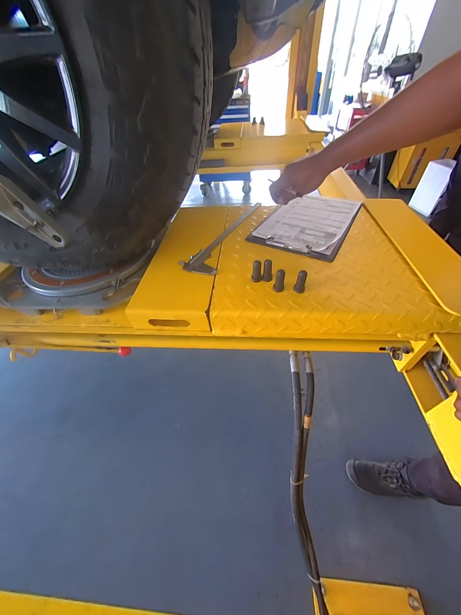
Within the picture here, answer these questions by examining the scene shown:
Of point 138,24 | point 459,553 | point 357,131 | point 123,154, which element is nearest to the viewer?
point 138,24

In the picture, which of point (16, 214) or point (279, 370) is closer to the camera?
point (16, 214)

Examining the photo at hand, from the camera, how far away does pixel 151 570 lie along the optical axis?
0.847 metres

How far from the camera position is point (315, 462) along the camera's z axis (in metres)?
1.045

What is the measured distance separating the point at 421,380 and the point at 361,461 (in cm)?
69.2

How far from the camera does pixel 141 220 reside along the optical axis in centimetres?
46.9

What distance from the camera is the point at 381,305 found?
43.8cm

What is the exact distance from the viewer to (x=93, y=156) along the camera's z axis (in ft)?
1.251

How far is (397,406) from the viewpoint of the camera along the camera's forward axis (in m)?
1.143

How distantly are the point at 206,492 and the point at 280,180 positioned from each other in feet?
4.038

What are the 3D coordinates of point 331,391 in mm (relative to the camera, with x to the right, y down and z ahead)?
(539, 445, 1245)

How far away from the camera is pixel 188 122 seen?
35.2cm

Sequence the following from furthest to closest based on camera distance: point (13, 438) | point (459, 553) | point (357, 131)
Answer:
1. point (13, 438)
2. point (459, 553)
3. point (357, 131)

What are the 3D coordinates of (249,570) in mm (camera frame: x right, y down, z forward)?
(68, 955, 851)

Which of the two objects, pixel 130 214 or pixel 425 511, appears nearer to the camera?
pixel 130 214

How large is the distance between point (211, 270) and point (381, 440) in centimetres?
114.6

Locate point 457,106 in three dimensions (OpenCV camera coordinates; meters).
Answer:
(0.311, -0.275, 0.321)

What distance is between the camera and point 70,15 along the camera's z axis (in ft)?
0.867

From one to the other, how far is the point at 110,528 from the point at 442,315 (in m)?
1.340

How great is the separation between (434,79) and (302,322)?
0.391 m

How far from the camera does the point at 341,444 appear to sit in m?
1.089

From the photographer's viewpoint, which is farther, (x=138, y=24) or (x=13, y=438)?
(x=13, y=438)

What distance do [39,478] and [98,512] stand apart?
0.989ft
